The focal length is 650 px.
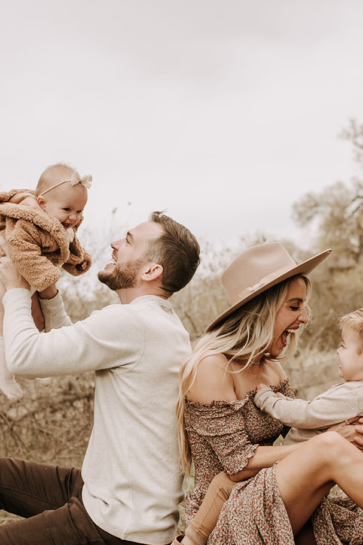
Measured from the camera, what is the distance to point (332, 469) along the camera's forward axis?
7.91 ft

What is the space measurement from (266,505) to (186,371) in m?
0.64

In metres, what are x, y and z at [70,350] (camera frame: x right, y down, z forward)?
(-0.44, 0.31, 2.54)

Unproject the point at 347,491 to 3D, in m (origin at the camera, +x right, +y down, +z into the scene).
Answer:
(0.63, 0.84, 2.41)

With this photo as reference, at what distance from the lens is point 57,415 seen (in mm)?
6907

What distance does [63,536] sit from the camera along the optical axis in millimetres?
2626

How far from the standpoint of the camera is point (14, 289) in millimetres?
2778

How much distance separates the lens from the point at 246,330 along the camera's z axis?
285cm

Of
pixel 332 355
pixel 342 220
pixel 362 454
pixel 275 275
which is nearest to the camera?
pixel 362 454

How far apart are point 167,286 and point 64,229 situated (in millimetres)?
552

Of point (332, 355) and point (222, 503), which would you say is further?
point (332, 355)

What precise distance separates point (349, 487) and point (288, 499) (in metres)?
0.25

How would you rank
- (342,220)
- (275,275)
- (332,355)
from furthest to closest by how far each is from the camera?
(342,220)
(332,355)
(275,275)

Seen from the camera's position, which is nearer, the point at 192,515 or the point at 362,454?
the point at 362,454

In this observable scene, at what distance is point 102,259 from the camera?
7.78m

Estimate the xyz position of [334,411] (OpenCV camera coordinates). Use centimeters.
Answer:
(66, 60, 276)

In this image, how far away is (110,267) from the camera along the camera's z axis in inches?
117

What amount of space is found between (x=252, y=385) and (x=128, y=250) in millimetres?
822

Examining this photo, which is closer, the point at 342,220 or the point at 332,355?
the point at 332,355

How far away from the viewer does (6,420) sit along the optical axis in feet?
20.5

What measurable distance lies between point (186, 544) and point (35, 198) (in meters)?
1.69

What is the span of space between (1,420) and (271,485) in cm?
440

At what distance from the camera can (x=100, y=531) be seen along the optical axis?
2648 mm
